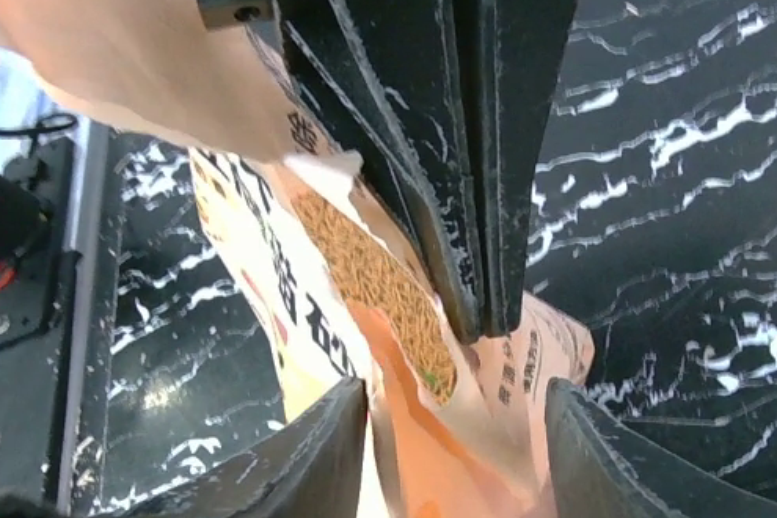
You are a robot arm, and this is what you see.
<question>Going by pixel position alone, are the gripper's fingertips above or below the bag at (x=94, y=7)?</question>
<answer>Below</answer>
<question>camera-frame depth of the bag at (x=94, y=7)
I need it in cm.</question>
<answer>10.6 centimetres</answer>
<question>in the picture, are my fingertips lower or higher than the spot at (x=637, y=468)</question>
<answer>Higher</answer>
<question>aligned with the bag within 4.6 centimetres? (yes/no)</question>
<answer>No</answer>
